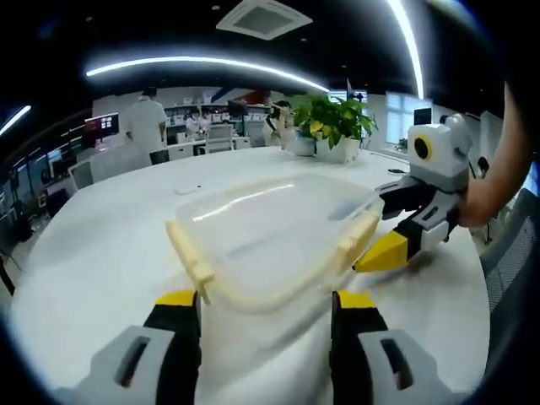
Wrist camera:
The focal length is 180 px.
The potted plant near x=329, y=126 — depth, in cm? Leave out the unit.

59.6

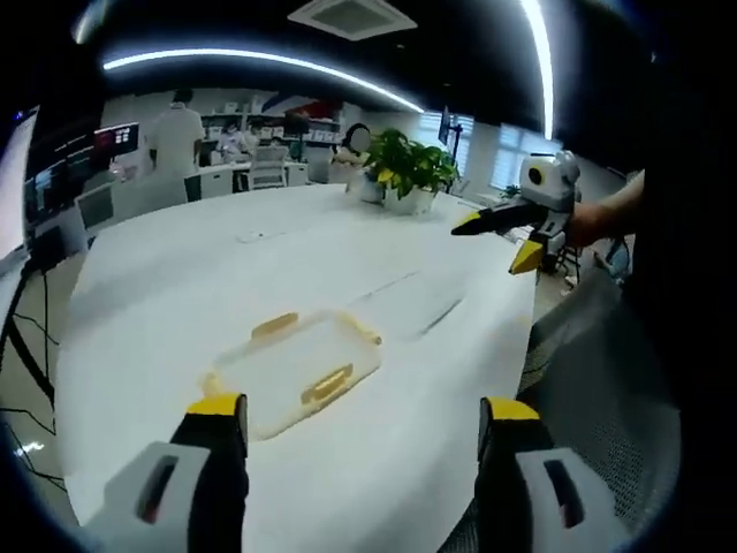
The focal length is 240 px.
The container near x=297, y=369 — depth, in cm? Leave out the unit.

24.4

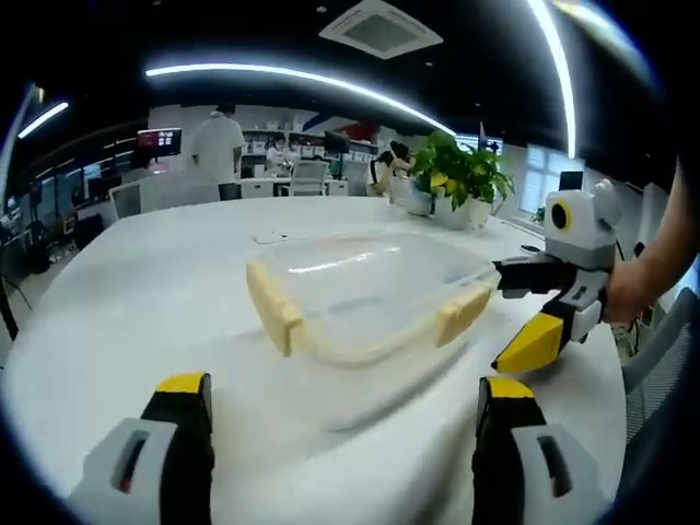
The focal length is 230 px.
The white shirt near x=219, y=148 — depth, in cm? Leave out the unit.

178.9

